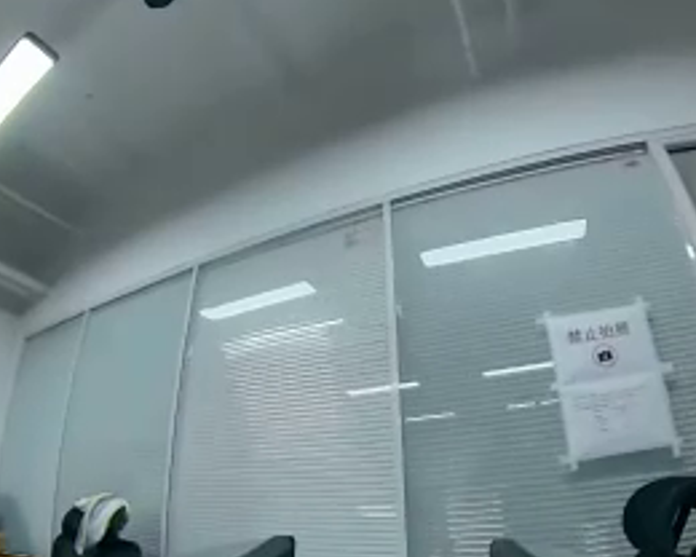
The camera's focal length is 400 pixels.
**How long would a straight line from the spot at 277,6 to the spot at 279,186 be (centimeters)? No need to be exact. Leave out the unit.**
109

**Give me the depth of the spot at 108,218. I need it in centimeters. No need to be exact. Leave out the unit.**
300

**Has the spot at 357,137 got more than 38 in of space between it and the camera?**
Yes.

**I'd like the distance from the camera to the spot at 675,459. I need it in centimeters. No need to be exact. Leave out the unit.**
83

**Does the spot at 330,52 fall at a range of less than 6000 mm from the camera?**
Yes.

